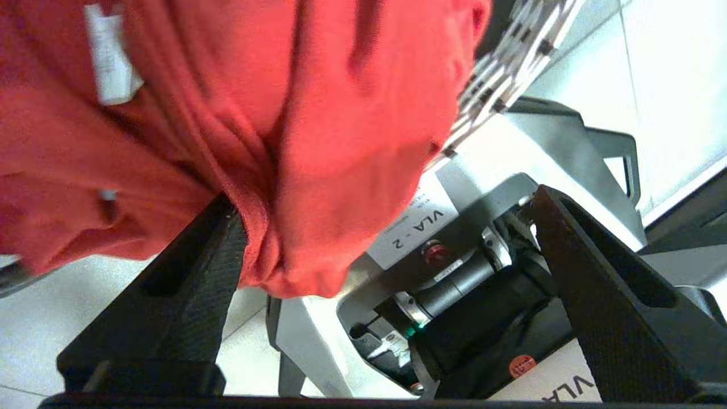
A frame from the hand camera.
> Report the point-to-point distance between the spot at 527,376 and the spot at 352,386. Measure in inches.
12
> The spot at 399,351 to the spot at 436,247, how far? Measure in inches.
10
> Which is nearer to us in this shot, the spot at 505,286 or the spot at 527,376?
spot at 527,376
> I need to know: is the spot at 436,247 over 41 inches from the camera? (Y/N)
N
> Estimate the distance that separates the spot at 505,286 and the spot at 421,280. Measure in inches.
4
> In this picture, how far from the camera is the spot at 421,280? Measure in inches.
18
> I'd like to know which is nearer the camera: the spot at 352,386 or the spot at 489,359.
spot at 489,359
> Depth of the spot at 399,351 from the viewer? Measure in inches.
23
